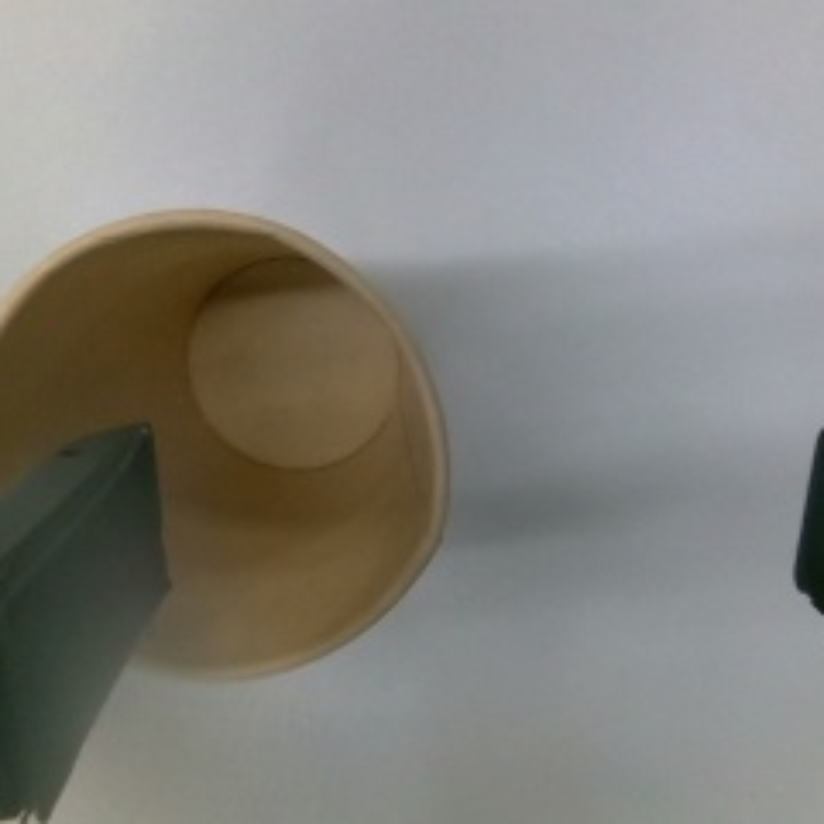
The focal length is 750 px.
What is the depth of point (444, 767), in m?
0.220
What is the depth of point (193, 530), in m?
0.152
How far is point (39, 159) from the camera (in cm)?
17.9
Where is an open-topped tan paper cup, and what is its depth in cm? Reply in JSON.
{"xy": [190, 324], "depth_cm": 18.1}
